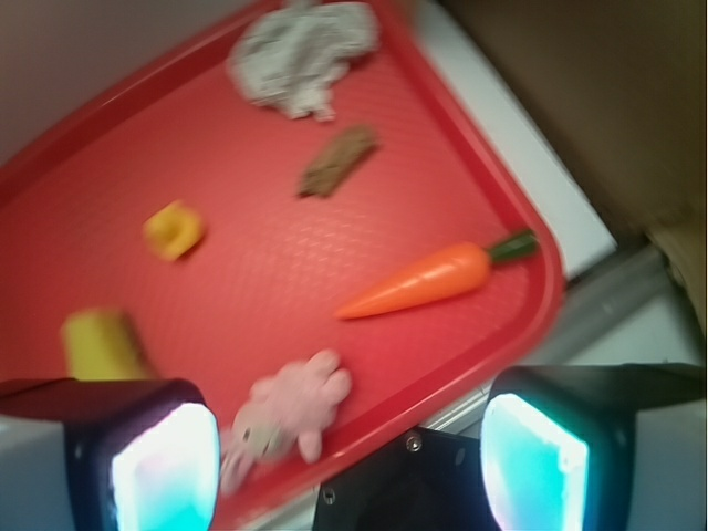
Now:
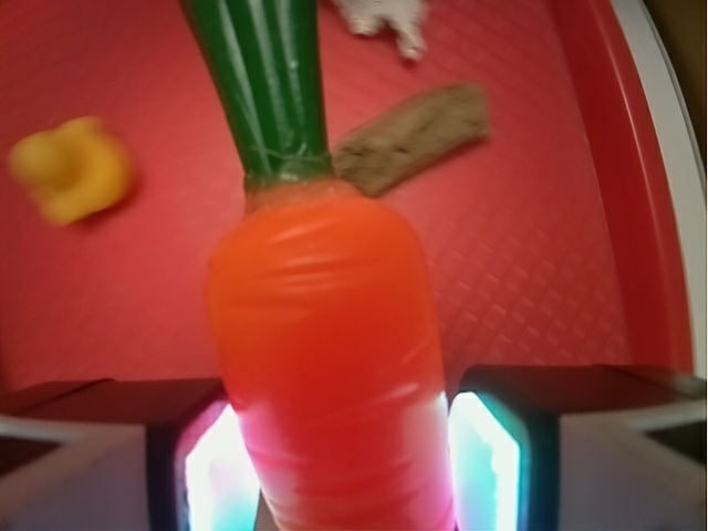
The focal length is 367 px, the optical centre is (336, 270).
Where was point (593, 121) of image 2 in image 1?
[439, 113]
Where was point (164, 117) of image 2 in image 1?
[208, 194]
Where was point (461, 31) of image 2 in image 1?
[349, 96]
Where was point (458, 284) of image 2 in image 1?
[392, 228]
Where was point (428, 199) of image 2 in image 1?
[360, 189]
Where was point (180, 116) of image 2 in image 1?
[217, 191]
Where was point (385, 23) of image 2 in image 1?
[307, 107]
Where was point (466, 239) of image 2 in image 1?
[388, 203]
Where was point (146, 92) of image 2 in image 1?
[195, 184]
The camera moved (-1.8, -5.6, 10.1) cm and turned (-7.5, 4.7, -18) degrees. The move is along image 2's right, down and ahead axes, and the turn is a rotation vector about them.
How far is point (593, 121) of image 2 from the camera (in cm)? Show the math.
In image 1: (439, 113)
Lens distortion: too large to triangulate
Depth ≈ 14.0 cm
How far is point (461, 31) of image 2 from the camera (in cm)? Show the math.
In image 1: (349, 96)
Lens distortion: too large to triangulate
Depth ≈ 14.0 cm
